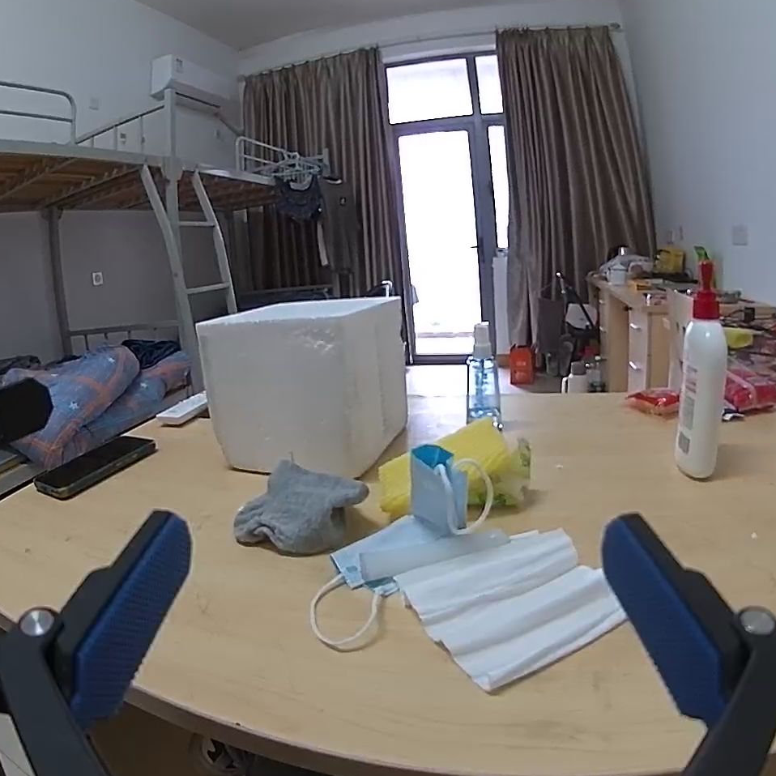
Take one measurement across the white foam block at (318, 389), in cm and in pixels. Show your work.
Physical span ≈ 22.2 cm
Endpoints: (207, 397), (405, 384)
Apparent span = √((405 - 207)² + (397 - 384)²) = 198 px
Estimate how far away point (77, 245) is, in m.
2.48
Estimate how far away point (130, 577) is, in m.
0.08
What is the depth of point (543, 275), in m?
3.58
